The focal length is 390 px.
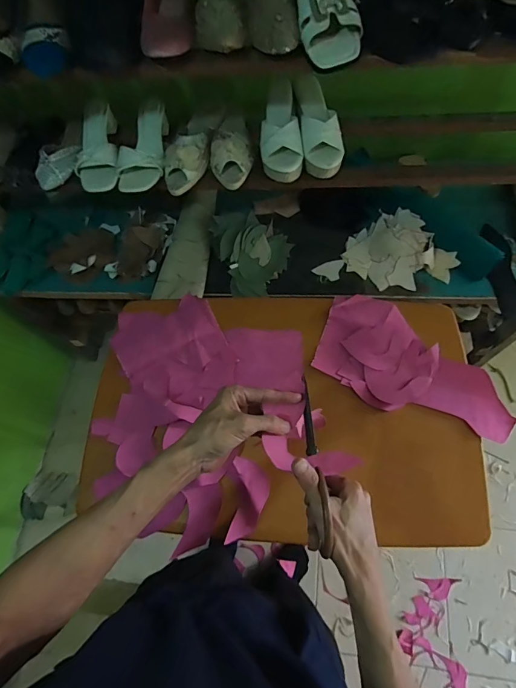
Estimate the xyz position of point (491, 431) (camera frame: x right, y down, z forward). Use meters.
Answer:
(0.434, 0.163, 0.718)

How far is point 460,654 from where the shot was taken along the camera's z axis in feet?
3.738

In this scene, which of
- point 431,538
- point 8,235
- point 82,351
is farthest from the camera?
point 82,351

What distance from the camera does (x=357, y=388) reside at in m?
0.763

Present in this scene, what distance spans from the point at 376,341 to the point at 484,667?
1085 millimetres

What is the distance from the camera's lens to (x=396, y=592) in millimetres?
1215

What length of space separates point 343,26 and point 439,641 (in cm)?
154.2

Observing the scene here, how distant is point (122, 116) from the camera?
0.916 metres

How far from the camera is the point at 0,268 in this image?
105.9 cm

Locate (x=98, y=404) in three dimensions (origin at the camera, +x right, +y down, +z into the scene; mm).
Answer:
(-320, 122, 777)

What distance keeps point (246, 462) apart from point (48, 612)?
1.305ft

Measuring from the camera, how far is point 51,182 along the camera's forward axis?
0.818 m

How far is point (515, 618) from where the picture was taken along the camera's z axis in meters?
1.168

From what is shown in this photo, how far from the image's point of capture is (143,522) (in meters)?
0.409

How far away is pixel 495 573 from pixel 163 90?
65.38 inches

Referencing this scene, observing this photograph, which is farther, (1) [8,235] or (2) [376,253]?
(1) [8,235]

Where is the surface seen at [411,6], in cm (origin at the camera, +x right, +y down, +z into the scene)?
(22.7, -49.8, 57.2)

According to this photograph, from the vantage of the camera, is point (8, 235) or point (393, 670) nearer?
point (393, 670)

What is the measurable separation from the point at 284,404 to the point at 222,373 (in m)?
0.337

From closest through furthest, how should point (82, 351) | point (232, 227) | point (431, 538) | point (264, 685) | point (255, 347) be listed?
point (264, 685), point (431, 538), point (255, 347), point (232, 227), point (82, 351)

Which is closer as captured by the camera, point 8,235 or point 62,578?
point 62,578

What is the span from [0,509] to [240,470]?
3.302 feet

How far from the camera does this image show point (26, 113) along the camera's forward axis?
911 millimetres
